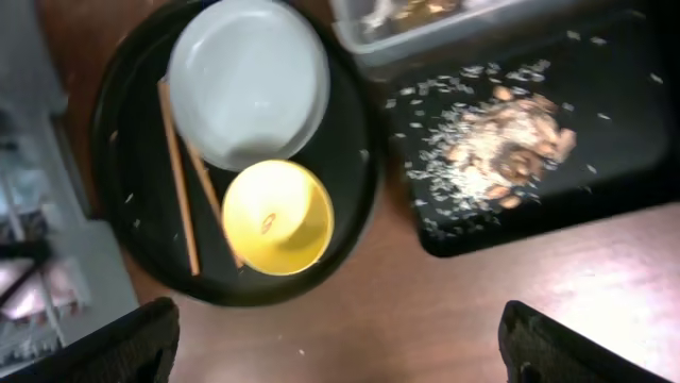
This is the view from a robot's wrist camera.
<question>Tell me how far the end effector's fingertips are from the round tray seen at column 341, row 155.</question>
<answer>Approximately 302 millimeters</answer>
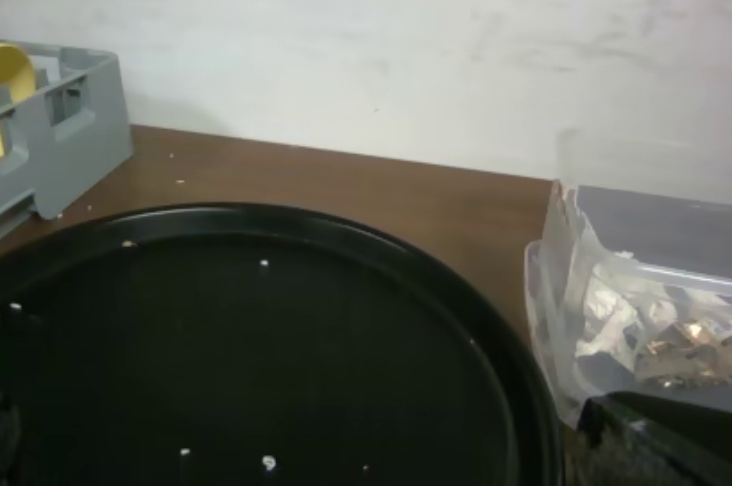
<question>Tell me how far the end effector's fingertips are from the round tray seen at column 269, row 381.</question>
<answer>Approximately 243 millimeters</answer>
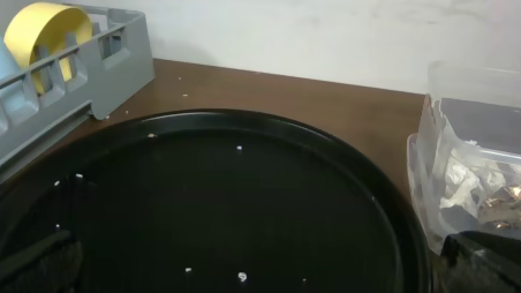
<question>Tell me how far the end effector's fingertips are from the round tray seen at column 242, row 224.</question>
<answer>Approximately 243 millimeters</answer>
